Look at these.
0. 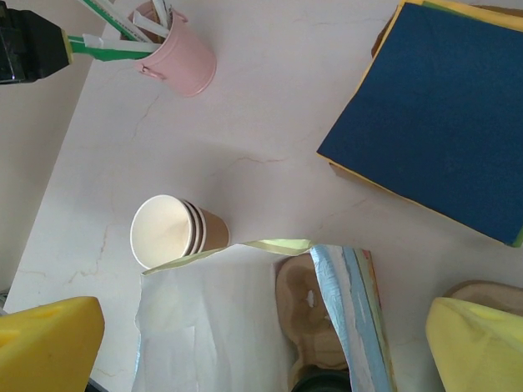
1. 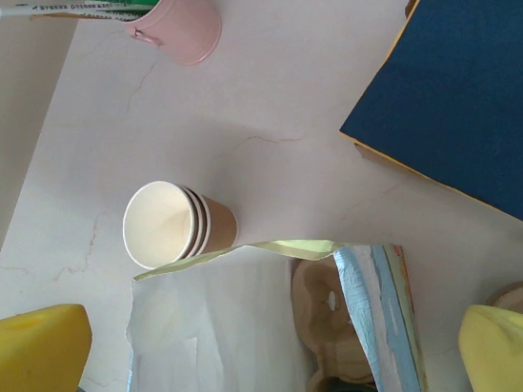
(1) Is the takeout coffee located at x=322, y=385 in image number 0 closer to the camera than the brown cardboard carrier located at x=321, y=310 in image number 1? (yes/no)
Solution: Yes
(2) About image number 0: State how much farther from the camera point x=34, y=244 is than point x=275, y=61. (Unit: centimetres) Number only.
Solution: 14.2
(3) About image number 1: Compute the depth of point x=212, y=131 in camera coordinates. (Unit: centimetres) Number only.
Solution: 50.3
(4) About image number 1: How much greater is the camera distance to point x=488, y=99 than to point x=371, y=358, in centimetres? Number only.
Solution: 17.8
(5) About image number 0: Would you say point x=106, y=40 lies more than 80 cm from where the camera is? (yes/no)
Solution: No
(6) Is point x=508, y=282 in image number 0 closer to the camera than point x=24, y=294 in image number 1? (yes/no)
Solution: Yes
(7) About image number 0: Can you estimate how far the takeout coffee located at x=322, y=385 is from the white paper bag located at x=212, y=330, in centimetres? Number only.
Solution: 11.9
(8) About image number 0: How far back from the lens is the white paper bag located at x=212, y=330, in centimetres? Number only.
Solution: 25.6
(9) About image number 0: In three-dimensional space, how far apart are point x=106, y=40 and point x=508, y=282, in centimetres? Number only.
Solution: 53.7
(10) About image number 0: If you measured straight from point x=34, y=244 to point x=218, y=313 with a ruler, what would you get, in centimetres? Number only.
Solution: 55.3
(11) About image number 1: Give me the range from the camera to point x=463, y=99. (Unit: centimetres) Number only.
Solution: 32.2
